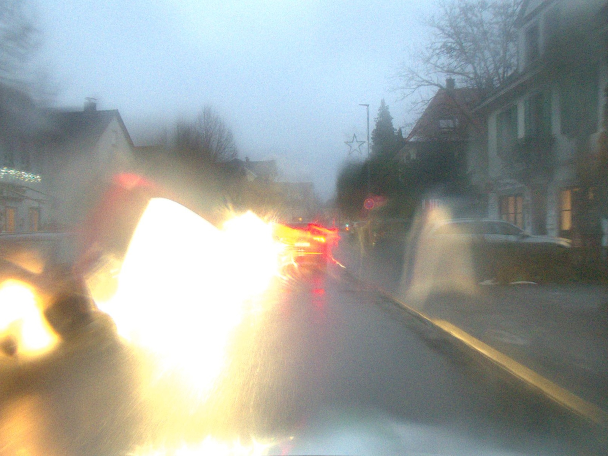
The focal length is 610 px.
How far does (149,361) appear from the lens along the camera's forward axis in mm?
7028

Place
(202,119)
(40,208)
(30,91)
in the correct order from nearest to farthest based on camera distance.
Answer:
(30,91), (40,208), (202,119)

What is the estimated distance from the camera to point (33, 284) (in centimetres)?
704

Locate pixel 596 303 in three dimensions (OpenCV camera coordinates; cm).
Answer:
(492, 121, 1032)

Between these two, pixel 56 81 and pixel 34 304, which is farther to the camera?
pixel 56 81

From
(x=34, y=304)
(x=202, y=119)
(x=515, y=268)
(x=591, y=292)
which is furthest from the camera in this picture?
(x=202, y=119)

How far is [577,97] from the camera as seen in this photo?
63.4 feet

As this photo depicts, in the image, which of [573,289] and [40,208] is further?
[40,208]

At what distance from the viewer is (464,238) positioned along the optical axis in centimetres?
1822

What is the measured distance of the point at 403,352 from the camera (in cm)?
746

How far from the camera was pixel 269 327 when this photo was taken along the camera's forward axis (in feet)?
29.8

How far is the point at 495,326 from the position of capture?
851 centimetres

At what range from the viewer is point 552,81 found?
2076 centimetres

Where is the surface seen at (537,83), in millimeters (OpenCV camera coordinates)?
(8378, -4957, 21967)

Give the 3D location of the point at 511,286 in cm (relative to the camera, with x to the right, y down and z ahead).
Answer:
(461, 124, 1364)

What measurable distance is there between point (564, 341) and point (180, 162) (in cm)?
4279

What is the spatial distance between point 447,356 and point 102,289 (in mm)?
4741

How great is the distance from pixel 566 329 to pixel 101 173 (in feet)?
152

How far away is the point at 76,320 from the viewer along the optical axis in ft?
24.6

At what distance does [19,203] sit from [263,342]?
30.7 m

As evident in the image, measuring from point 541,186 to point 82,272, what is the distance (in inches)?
715

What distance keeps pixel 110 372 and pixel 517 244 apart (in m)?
13.9

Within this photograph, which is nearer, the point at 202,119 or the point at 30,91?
the point at 30,91
